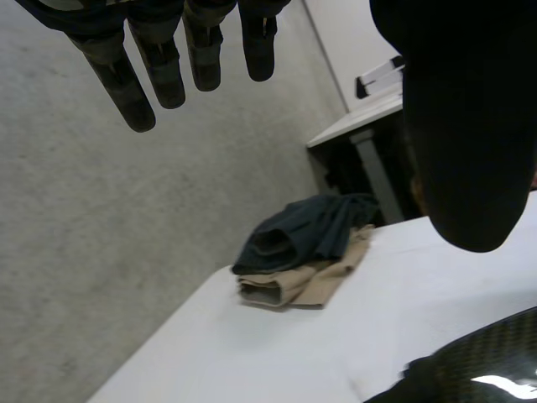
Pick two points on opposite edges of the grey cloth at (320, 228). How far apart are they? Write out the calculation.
Actual span: about 25.6 cm
Opposite edges: (245, 244), (371, 218)
Apparent span = sqrt((371 - 245)^2 + (244 - 218)^2) = 129 px
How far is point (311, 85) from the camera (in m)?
2.096
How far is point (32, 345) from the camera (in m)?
0.545
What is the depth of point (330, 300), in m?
0.532
